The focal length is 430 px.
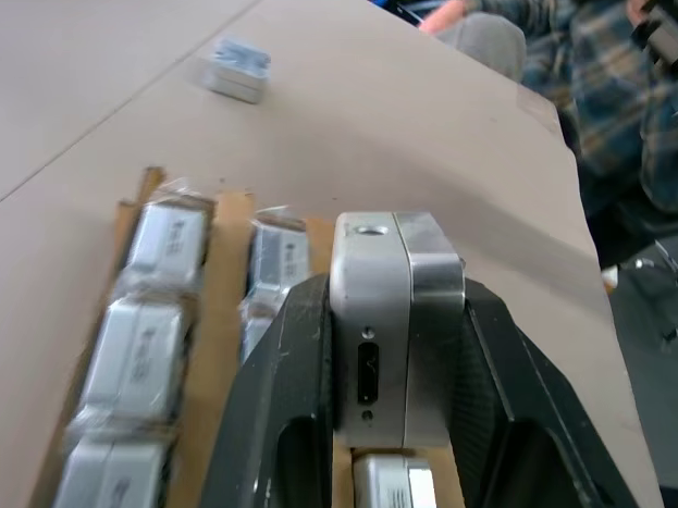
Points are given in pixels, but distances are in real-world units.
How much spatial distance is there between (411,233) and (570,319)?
0.27 metres

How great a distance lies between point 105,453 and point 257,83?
0.873ft

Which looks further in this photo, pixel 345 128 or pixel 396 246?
pixel 345 128

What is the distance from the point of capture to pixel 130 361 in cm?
13.4

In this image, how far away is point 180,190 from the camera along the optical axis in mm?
189

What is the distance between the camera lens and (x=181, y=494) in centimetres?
12.6

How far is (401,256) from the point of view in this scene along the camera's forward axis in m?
0.07

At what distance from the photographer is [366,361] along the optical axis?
7.4 cm

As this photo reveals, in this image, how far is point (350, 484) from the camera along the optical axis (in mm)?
144

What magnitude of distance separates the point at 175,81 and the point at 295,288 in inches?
11.12

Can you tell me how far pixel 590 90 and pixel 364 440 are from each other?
0.88 metres

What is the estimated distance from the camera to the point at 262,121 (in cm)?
31.7

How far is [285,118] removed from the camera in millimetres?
329

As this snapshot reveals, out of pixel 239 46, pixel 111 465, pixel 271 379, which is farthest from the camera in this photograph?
pixel 239 46

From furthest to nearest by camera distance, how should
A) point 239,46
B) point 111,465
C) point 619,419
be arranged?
point 239,46
point 619,419
point 111,465

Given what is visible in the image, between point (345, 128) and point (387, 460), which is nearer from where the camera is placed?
point (387, 460)

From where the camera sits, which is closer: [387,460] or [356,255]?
[356,255]

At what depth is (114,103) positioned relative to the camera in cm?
26.9

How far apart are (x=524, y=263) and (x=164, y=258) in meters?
0.26

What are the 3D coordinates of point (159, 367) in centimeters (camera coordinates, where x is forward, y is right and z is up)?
(13.7, -5.8, -3.7)

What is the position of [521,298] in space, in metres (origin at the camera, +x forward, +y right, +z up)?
(0.299, 0.128, -0.031)

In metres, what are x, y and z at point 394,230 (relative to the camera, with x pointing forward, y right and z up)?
(0.087, 0.011, 0.005)
